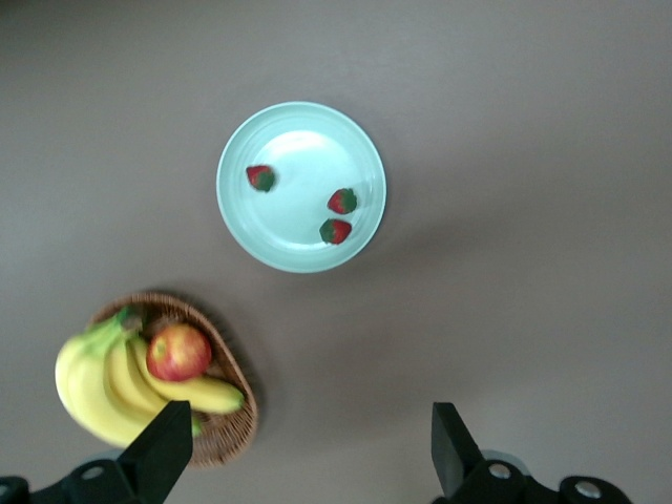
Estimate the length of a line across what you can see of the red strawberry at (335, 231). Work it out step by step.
True size ≈ 3.3 cm
Opposite edges: (320, 228), (347, 234)
Size in pixels = √((347 − 320)² + (234 − 228)²) = 28 px
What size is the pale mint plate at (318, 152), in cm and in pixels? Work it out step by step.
True size ≈ 20.0 cm
Opposite edges: (301, 102), (301, 272)
Size in pixels = 272 − 102 = 170 px
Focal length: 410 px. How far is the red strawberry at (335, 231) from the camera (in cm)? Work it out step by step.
Distance from the camera = focal length × true size ÷ size in pixels = 410 × 3.3 ÷ 28 = 48.3 cm
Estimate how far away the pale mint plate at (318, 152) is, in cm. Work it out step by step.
Distance from the camera = focal length × true size ÷ size in pixels = 410 × 20.0 ÷ 170 = 48.2 cm
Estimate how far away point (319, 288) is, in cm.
53.4
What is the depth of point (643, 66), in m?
0.437
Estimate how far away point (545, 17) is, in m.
0.430
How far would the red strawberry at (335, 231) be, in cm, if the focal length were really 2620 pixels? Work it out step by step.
Distance from the camera = focal length × true size ÷ size in pixels = 2620 × 3.3 ÷ 28 = 308.8 cm
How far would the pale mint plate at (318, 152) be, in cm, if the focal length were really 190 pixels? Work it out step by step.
Distance from the camera = focal length × true size ÷ size in pixels = 190 × 20.0 ÷ 170 = 22.4 cm
